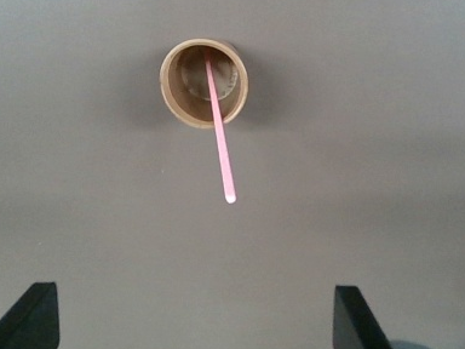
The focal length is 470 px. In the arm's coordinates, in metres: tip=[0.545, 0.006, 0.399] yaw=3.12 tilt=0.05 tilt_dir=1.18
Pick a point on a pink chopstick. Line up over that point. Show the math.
Pink chopstick: pixel (230, 194)
Going straight down, the gripper lands at: (221, 149)
Offset right in the image ≈ 0.008 m
Offset up in the image ≈ -0.033 m
Image right, in the arm's axes = (cos(yaw), sin(yaw)) = (cos(3.12), sin(3.12)) = (-1.000, 0.022)
Image up, in the arm's axes = (-sin(yaw), cos(yaw)) = (-0.022, -1.000)
Move = offset right · image right + offset up · image up = 0.008 · (-1.000, 0.022) + (-0.033) · (-0.022, -1.000) = (-0.007, 0.033) m
New position = tip + move = (0.545, 0.006) + (-0.007, 0.033) = (0.538, 0.039) m
Length of the move = √((-0.007)² + 0.033²) = 0.034 m
Lined up already (within 0.02 m)? 0.034 ≥ 0.02, so no
